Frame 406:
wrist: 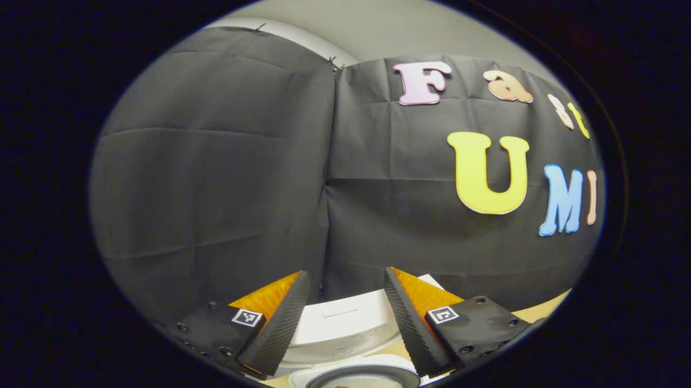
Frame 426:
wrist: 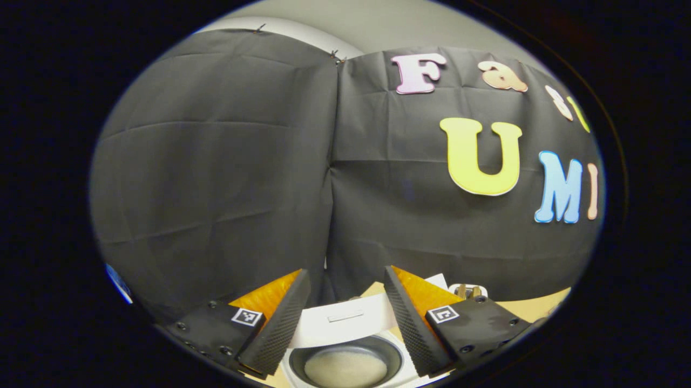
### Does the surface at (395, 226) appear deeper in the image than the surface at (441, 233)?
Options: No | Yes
Yes

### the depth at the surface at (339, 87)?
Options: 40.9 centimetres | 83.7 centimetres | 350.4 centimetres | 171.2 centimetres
83.7 centimetres

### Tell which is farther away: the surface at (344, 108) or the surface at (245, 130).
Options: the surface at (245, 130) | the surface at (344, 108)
the surface at (344, 108)

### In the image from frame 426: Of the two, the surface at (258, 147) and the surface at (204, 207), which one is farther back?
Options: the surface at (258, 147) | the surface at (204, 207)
the surface at (258, 147)

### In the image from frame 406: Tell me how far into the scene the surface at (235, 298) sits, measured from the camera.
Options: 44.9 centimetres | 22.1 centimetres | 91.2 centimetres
44.9 centimetres

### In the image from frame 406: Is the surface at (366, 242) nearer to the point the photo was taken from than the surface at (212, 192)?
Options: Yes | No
No

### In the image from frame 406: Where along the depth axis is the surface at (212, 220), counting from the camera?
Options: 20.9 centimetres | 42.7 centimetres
42.7 centimetres

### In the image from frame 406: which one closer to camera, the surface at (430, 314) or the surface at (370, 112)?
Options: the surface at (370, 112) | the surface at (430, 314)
the surface at (430, 314)

